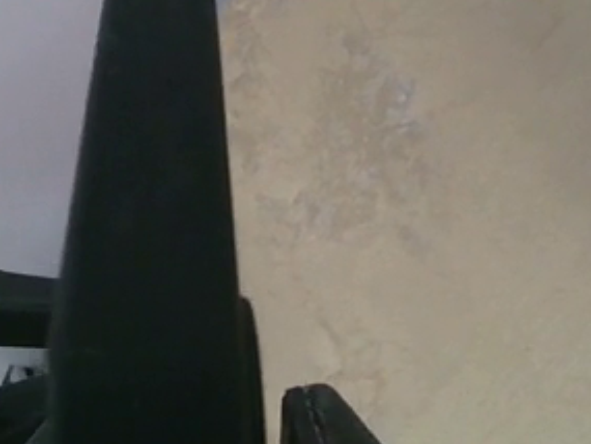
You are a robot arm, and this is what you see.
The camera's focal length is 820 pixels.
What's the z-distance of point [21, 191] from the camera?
618 millimetres

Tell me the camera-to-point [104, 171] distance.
68 millimetres

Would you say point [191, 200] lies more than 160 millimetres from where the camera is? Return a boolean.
False

